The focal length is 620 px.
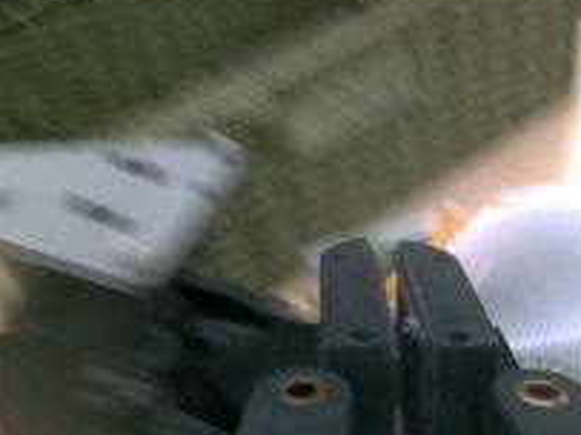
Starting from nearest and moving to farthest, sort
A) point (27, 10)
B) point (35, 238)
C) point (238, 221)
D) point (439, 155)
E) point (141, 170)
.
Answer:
point (35, 238), point (141, 170), point (238, 221), point (439, 155), point (27, 10)

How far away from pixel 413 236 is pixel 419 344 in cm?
30.0

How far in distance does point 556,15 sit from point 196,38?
292mm

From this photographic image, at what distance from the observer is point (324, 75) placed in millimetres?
314

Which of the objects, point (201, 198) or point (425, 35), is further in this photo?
point (425, 35)

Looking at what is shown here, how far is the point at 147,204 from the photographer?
0.154 meters

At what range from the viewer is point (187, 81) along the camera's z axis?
555 millimetres

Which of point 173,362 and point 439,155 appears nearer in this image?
point 173,362

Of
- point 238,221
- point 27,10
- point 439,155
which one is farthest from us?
point 27,10

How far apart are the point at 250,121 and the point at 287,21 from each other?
31.1cm

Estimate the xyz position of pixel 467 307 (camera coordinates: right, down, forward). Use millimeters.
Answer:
(24, 12, 83)

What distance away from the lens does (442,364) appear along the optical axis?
0.073m

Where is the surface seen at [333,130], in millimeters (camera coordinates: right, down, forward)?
(23, -46, 332)

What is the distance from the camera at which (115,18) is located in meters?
0.502

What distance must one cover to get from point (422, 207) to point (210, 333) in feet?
0.739

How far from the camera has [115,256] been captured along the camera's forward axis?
0.140 m

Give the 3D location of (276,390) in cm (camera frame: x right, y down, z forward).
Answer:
(-0.2, 1.9, 6.9)

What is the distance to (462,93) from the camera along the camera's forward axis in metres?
0.374

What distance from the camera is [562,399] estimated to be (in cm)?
6.4

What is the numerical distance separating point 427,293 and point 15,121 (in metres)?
0.470

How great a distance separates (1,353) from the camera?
0.175 metres

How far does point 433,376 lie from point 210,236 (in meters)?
0.252

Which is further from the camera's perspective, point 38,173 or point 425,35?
point 425,35
